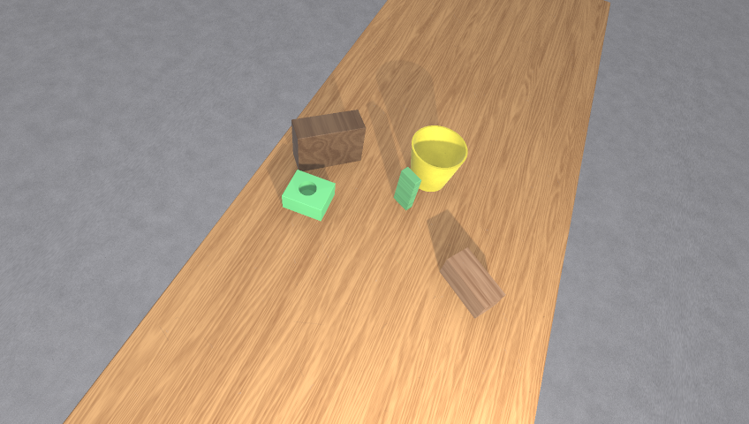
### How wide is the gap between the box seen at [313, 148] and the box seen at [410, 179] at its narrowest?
0.090 m

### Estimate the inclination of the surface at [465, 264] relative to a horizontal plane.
0°

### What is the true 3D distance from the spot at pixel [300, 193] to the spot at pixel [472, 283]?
0.291 m

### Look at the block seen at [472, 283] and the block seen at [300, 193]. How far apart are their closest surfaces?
0.193 m

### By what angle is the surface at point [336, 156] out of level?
90°

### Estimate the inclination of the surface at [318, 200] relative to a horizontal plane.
0°

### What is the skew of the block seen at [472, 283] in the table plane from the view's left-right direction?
57°

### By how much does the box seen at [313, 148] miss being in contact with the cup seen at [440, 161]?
0.073 m

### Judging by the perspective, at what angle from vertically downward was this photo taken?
33°

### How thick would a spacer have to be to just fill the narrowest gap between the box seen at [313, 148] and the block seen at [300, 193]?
0.018 m

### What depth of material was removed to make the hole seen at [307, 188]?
0.023 m

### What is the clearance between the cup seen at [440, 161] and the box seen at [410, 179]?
0.021 m

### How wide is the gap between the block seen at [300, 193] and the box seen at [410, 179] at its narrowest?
0.095 m

